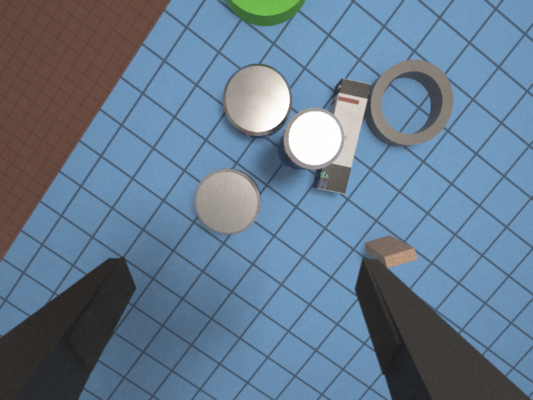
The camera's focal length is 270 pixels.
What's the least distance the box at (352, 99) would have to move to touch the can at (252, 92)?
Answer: 0.052 meters.
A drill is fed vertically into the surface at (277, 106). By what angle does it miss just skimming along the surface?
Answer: 90 degrees.
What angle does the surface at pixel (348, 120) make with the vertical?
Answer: 90 degrees.
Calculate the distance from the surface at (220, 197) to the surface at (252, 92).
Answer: 0.134 meters.
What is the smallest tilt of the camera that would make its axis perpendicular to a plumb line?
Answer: 84 degrees.
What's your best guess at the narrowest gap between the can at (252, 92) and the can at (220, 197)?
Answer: 0.046 meters.
